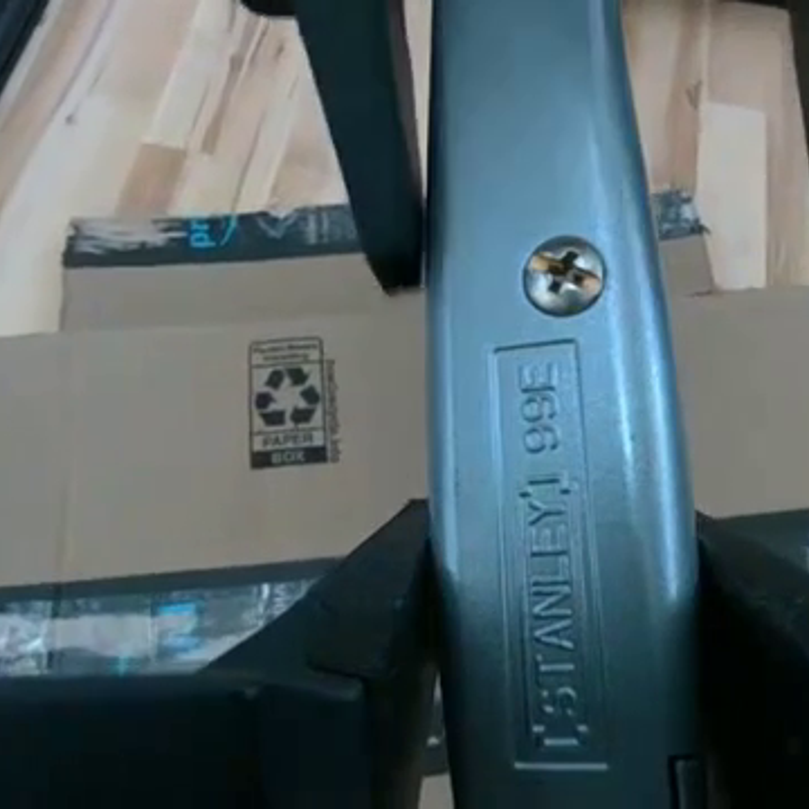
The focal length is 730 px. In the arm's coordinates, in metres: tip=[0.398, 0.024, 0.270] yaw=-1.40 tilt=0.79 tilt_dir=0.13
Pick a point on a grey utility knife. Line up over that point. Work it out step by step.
Grey utility knife: at (547, 428)
Spot straight below the gripper: (550, 537)
Gap right in the image ≈ -0.004 m
Gap up in the image ≈ 0.004 m
Image right, in the arm's axes = (cos(yaw), sin(yaw)) = (cos(-1.40), sin(-1.40)) = (0.170, -0.985)
Image up, in the arm's axes = (-sin(yaw), cos(yaw)) = (0.985, 0.170)
Move = gap right × image right + gap up × image up = -0.004 × (0.170, -0.985) + 0.004 × (0.985, 0.170) = (0.003, 0.005) m
New position = tip + move = (0.398, 0.024) + (0.003, 0.005) = (0.401, 0.029) m
Length of the move = √(0.003² + 0.005²) = 0.006 m
Lined up before the move (within 0.02 m)? 0.006 < 0.02, so yes
